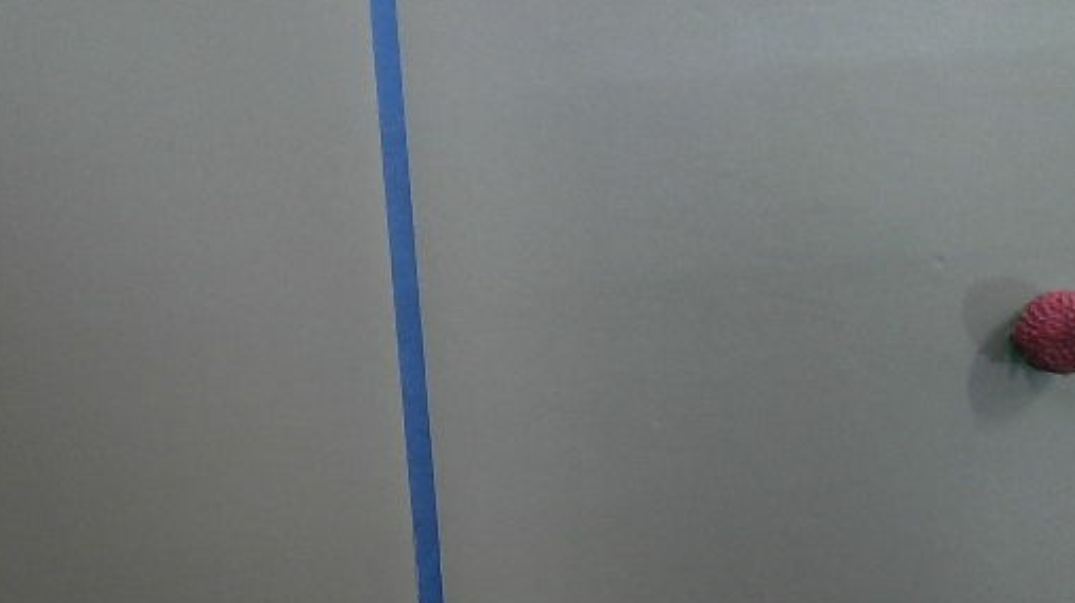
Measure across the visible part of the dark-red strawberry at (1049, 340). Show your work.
Real size ≈ 2.9 cm
Opposite edges: (1049, 293), (1049, 371)
Apparent size = 371 - 293 = 78 px
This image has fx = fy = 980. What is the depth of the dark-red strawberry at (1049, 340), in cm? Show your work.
Distance from the camera = focal length * real size / apparent size = 980 * 2.9 / 78 = 36.4 cm
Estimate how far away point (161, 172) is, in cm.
36.7
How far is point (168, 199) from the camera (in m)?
0.368
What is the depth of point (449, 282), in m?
0.372
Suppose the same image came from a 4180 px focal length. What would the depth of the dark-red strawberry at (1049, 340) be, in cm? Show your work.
Distance from the camera = focal length * real size / apparent size = 4180 * 2.9 / 78 = 155.4 cm
